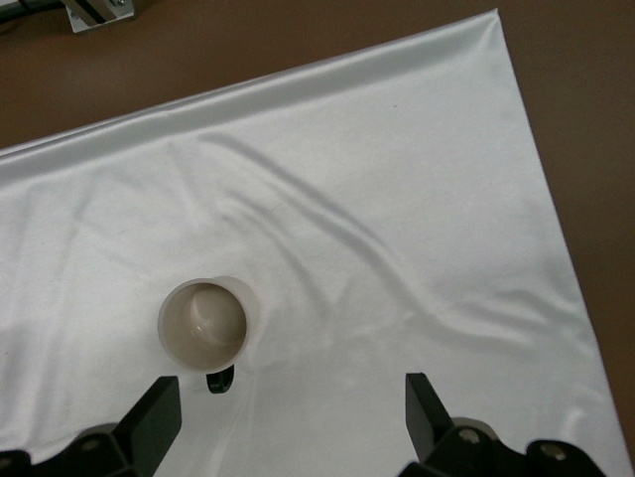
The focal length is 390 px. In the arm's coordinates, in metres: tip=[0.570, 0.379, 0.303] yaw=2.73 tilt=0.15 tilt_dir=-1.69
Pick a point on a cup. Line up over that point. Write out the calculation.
Cup: at (208, 315)
Spot straight below the gripper: (319, 295)
Gap right in the image ≈ -0.131 m
Gap up in the image ≈ -0.021 m
Image right, in the arm's axes = (cos(yaw), sin(yaw)) = (cos(2.73), sin(2.73)) = (-0.916, 0.400)
Image up, in the arm's axes = (-sin(yaw), cos(yaw)) = (-0.400, -0.916)
Move = gap right * image right + gap up * image up = -0.131 * (-0.916, 0.400) + (-0.021) * (-0.400, -0.916) = (0.128, -0.033) m
Goal = tip + move = (0.570, 0.379) + (0.128, -0.033) = (0.698, 0.346) m
Length of the move = sqrt(0.128^2 + (-0.033)^2) = 0.132 m
Already lined up (within 0.02 m)? 0.132 >= 0.02, so no
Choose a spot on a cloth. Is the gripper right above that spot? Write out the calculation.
Cloth: at (367, 186)
Spot straight below the gripper: (319, 295)
Gap right in the image ≈ 0.060 m
Gap up in the image ≈ 0.131 m
Image right, in the arm's axes = (cos(yaw), sin(yaw)) = (cos(2.73), sin(2.73)) = (-0.916, 0.400)
Image up, in the arm's axes = (-sin(yaw), cos(yaw)) = (-0.400, -0.916)
Move = gap right * image right + gap up * image up = 0.060 * (-0.916, 0.400) + 0.131 * (-0.400, -0.916) = (-0.107, -0.096) m
Goal = tip + move = (0.570, 0.379) + (-0.107, -0.096) = (0.463, 0.283) m
Length of the move = sqrt((-0.107)^2 + (-0.096)^2) = 0.144 m
Lined up (within 0.02 m)? 0.144 >= 0.02, so no
